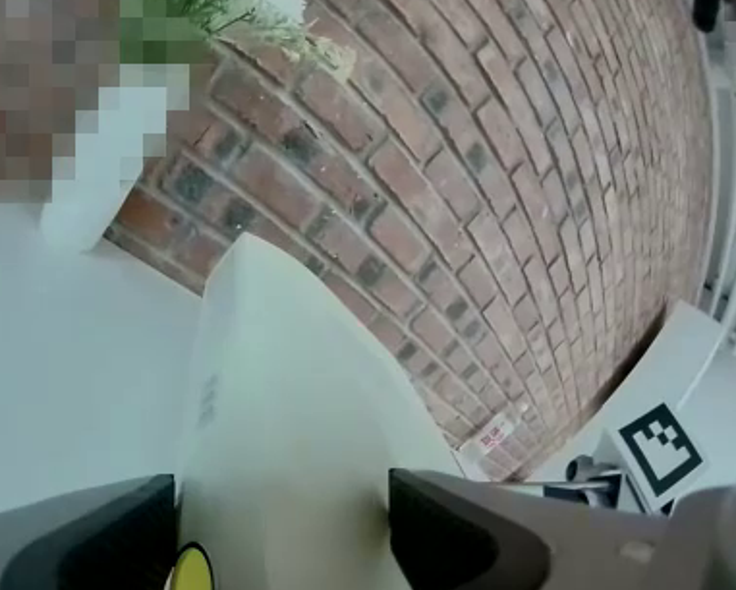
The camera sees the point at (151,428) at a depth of 6.3 in.
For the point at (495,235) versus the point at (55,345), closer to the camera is the point at (55,345).
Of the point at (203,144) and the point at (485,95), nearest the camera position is the point at (203,144).
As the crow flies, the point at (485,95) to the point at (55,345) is 22.6 in.
